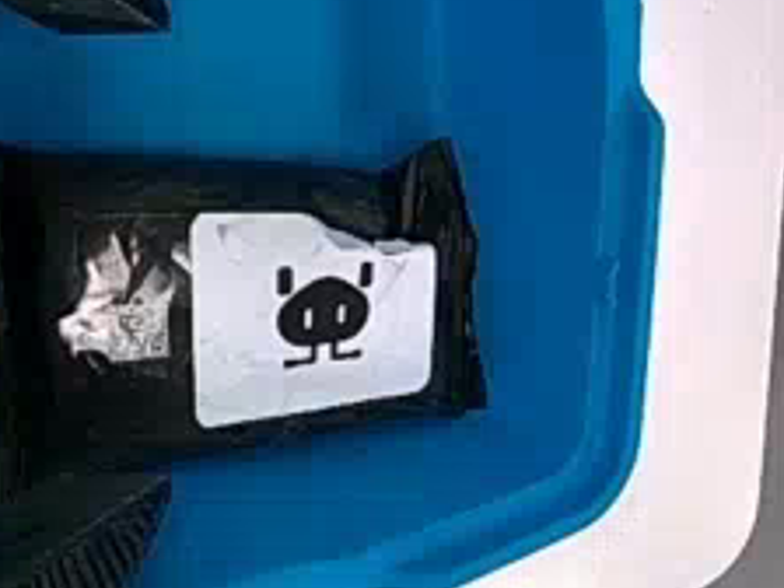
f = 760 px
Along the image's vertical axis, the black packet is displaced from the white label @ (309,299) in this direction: down.
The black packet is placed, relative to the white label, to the left in this shot.
